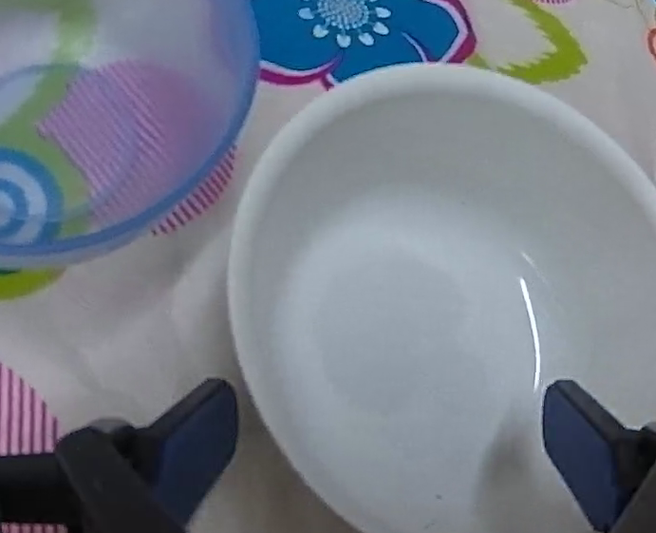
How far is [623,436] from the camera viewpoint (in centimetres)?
11.0

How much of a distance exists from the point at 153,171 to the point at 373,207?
2.38 inches

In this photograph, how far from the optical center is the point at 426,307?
7.00 inches

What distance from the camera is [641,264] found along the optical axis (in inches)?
6.57

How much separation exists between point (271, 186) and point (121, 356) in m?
0.059

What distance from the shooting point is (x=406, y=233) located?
17.9 cm

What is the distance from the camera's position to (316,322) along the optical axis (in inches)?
6.41

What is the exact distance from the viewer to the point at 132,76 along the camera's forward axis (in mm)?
195

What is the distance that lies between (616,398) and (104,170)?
0.145m

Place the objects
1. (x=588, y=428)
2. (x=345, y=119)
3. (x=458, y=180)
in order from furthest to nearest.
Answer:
(x=458, y=180) > (x=345, y=119) > (x=588, y=428)

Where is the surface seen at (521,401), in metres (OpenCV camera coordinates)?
(0.049, 0.035, 0.173)

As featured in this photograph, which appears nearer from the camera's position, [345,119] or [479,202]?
[345,119]

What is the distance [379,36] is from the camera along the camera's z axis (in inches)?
8.94

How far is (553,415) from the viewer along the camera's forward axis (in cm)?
14.0

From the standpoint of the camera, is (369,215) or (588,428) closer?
(588,428)

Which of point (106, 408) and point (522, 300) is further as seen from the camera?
point (522, 300)

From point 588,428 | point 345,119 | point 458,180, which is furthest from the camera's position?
point 458,180

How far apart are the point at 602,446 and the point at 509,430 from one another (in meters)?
0.054

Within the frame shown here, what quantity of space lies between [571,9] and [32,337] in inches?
9.17

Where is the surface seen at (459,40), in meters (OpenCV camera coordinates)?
(0.045, -0.079, 0.236)

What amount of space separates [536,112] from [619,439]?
0.287ft

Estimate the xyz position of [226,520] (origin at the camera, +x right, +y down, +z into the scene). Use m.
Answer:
(-0.025, 0.060, 0.159)

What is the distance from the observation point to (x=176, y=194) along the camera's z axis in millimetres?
139
